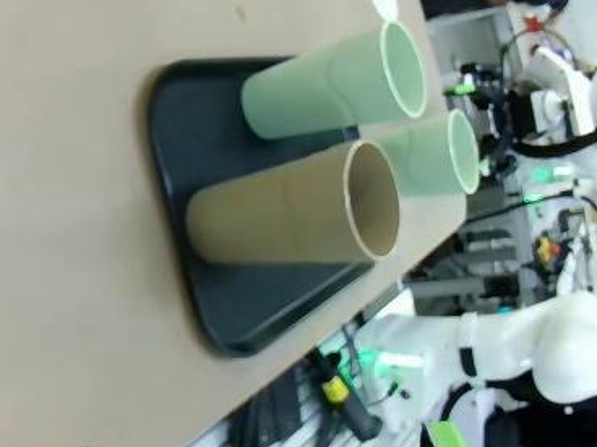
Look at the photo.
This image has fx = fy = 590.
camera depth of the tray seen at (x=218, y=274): 505mm
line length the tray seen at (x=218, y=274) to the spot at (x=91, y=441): 183mm
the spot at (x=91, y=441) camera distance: 378mm
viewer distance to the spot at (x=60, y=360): 367mm
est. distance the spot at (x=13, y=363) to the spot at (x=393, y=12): 805mm
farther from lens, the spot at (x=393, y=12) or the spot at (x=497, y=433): the spot at (x=497, y=433)
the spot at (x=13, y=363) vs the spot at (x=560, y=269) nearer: the spot at (x=13, y=363)
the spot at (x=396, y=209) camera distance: 449mm
